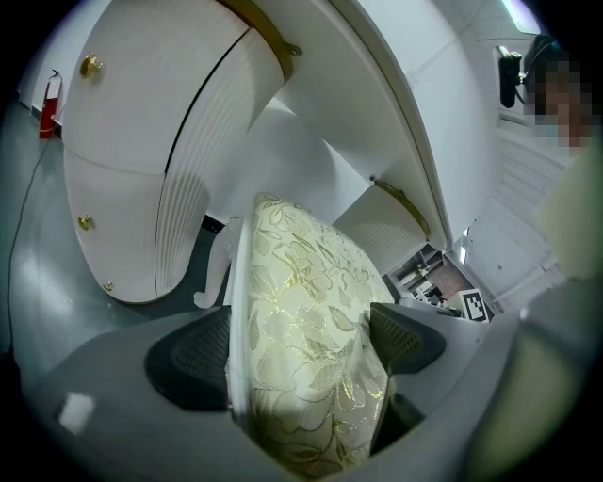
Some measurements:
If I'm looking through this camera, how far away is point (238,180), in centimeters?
51.2cm

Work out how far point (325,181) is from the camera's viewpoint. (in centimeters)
56.8cm

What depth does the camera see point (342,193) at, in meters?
0.595m

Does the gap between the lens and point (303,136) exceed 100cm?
no

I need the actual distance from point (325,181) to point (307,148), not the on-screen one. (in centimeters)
15.2cm

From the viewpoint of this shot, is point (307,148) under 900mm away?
yes

